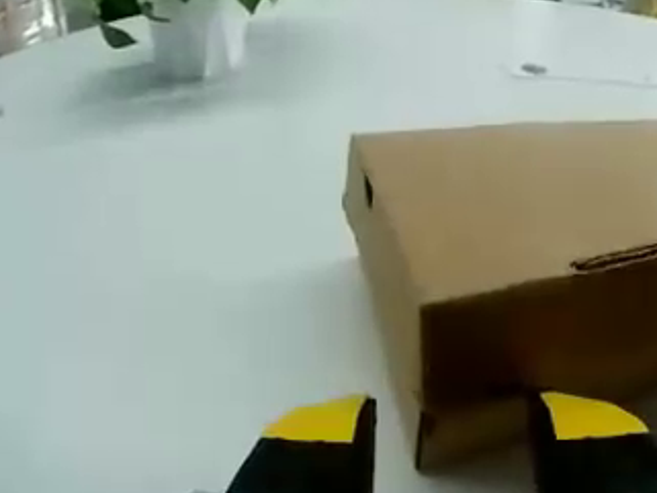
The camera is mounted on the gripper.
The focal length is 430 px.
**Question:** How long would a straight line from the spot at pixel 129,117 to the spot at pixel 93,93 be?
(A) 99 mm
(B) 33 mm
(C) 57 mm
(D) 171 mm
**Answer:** (D)

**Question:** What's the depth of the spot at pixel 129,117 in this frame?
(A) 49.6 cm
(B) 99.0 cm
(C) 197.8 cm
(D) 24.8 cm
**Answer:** (A)

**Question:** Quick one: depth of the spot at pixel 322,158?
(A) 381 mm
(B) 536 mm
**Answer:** (A)

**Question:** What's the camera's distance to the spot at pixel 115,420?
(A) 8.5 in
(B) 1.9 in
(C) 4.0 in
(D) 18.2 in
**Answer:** (A)

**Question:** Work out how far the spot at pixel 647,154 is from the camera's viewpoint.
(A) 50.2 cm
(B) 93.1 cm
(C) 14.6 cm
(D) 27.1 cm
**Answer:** (C)

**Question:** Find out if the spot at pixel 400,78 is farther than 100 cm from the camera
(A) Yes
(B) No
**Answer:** (B)

